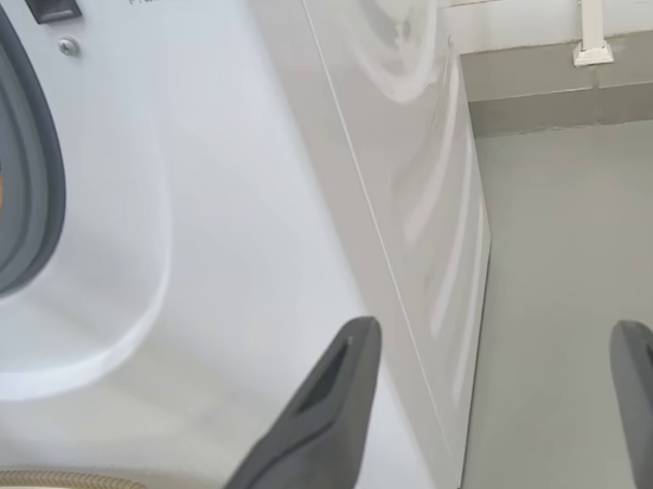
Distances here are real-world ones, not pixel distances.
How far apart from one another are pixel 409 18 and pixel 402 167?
0.118m

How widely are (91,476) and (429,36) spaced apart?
424 millimetres

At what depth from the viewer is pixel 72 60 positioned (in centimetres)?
28.8

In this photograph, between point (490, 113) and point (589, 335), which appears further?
point (490, 113)

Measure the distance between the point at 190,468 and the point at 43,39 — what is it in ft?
1.027

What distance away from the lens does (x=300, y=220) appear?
0.890 ft

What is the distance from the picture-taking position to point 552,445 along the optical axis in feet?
1.580

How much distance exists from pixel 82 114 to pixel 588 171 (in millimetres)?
651

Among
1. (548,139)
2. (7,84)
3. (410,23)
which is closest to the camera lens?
(7,84)

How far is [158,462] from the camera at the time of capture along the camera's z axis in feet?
1.540

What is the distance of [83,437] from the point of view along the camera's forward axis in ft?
1.558

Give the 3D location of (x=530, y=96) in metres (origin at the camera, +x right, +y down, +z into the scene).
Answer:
(0.310, -0.228, 0.845)

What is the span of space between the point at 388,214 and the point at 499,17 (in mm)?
755

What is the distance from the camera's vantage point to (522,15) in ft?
3.049

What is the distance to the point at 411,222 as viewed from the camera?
388 millimetres

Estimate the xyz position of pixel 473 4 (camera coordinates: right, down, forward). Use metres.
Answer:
(0.224, -0.374, 0.868)

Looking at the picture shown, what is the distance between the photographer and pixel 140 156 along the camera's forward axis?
0.987 ft

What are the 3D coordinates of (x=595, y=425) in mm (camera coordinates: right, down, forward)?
(237, 165, 477)

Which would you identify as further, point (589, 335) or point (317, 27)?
point (589, 335)

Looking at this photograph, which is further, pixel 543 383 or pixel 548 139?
pixel 548 139

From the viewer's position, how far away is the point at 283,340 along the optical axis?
33.2 centimetres

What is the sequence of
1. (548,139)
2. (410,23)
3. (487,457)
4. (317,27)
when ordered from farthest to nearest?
(548,139) → (487,457) → (410,23) → (317,27)

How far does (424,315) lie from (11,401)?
29.7 centimetres
